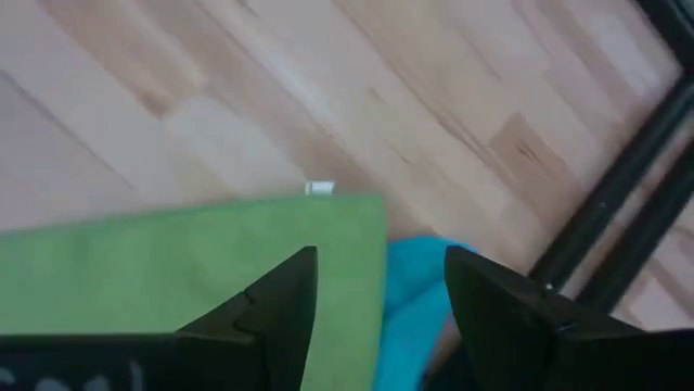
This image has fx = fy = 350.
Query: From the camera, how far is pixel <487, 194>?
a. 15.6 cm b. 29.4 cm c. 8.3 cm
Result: b
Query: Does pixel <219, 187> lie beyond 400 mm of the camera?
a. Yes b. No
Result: b
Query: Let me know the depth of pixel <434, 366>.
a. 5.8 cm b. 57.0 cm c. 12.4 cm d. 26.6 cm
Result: d
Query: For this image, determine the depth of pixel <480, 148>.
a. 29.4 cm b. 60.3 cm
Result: a
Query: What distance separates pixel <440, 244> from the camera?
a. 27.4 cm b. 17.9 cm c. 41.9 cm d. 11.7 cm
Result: a
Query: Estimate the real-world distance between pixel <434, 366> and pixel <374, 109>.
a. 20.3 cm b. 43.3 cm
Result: a
